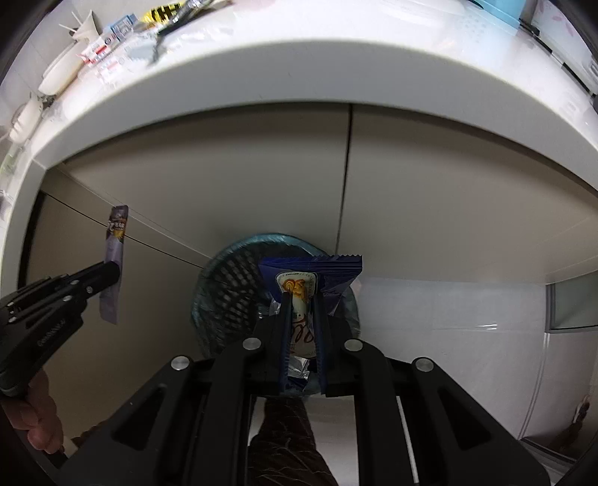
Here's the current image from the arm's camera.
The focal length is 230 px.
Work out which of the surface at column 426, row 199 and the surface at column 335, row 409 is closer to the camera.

the surface at column 426, row 199

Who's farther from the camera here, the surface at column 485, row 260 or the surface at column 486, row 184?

the surface at column 485, row 260

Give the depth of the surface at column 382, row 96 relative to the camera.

approx. 89 millimetres

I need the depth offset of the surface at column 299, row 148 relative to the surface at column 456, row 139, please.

approx. 49 millimetres

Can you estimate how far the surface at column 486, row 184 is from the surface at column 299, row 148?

approx. 170 millimetres

